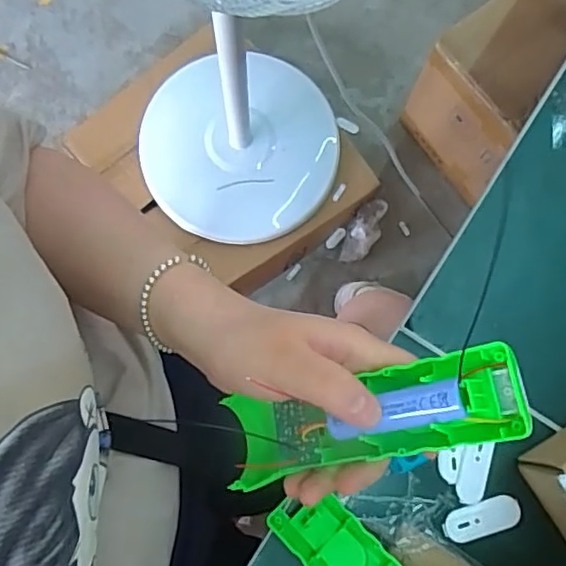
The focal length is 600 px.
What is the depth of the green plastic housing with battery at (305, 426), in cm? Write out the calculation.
Endpoints: (244, 439), (524, 384)
Actual size ≈ 14.3 cm
Size in the image = √((524 - 244)² + (439 - 384)²) = 285 px
Distance = focal length · actual size / size in the image = 600 · 14.3 / 285 = 30.1 cm
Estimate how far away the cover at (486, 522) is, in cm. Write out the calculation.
Endpoints: (443, 532), (520, 507)
Actual size ≈ 5.2 cm
Size in the image = √((520 - 443)² + (532 - 507)²) = 81 px
Distance = focal length · actual size / size in the image = 600 · 5.2 / 81 = 38.5 cm
